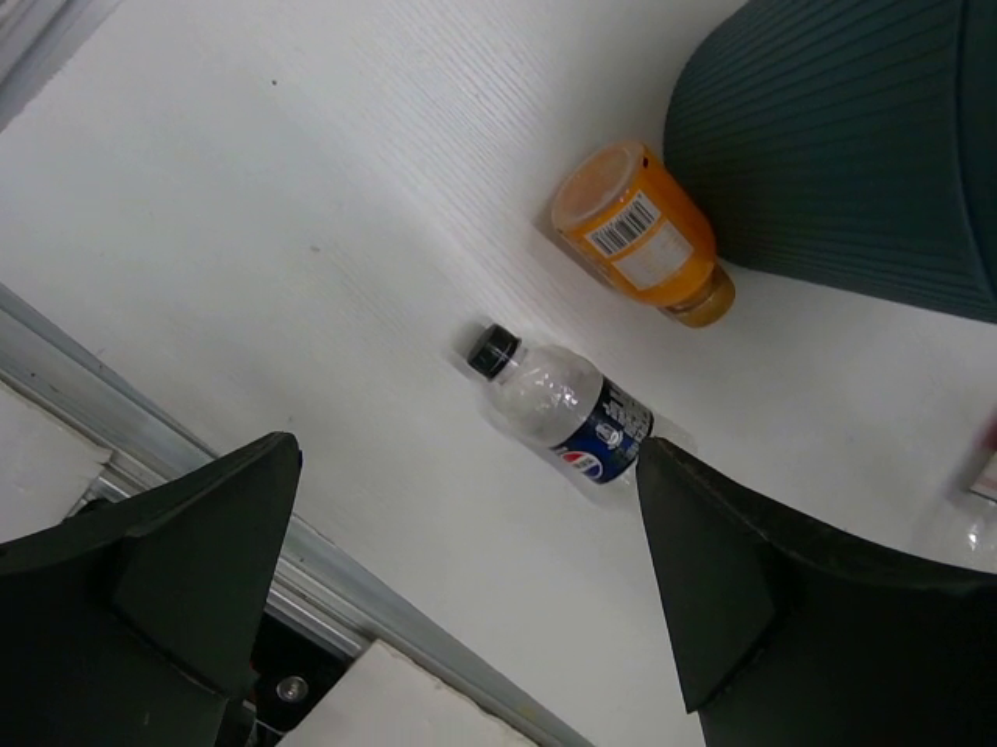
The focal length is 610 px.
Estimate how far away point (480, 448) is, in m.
0.407
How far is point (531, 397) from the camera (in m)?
0.359
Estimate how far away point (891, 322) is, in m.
0.434
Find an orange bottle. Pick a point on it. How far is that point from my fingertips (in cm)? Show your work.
Where the fingertips would meet: pixel (464, 448), depth ≈ 14.9 cm
Orange bottle: pixel (620, 210), depth ≈ 31.2 cm
Forward = object depth − fingertip depth = 31.2 − 14.9 = 16.3 cm
Right of the fingertips ≈ 7.4 cm
Down from the fingertips ≈ -10.3 cm
Straight-line distance = √(forward² + right² + down²) = √(16.3² + 7.4² + (-10.3)²) = 20.7 cm
